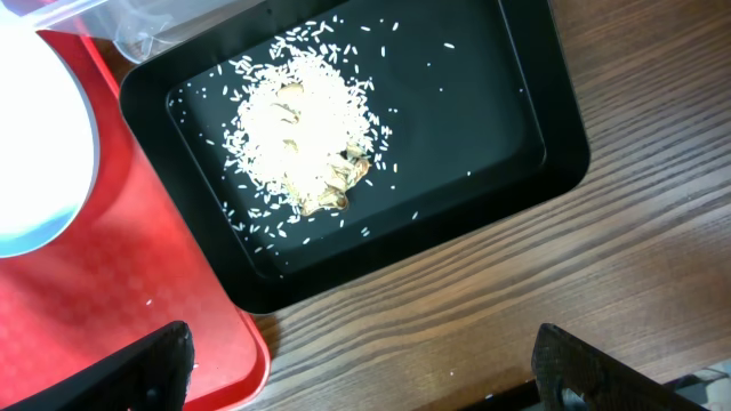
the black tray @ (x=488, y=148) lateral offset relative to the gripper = right: 4 in
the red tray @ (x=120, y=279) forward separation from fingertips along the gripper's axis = 7 in
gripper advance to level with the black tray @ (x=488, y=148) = 8 in
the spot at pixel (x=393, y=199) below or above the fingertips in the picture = above
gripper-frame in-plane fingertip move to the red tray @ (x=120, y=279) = left: 8 in, then down: 4 in
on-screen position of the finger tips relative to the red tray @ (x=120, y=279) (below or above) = below
